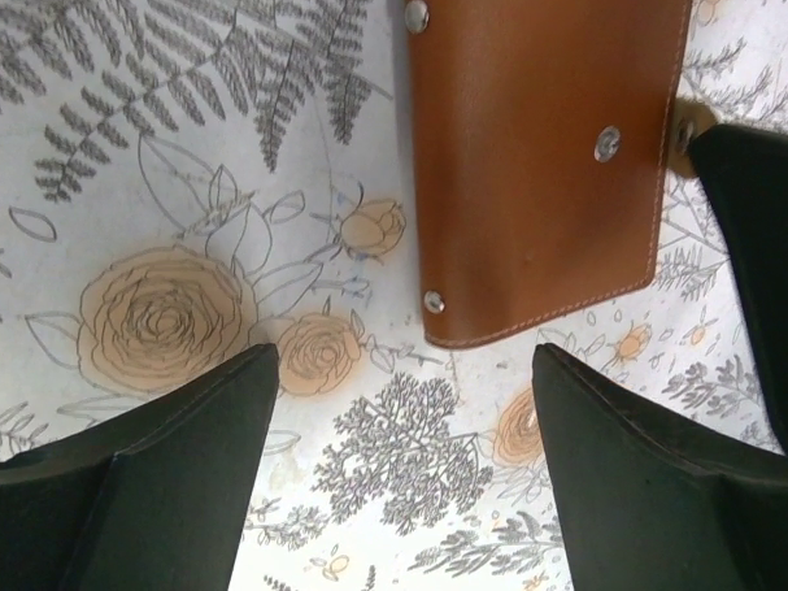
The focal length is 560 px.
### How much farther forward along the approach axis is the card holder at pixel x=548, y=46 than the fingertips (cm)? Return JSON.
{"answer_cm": 4.7}

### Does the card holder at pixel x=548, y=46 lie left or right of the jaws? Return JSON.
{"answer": "right"}

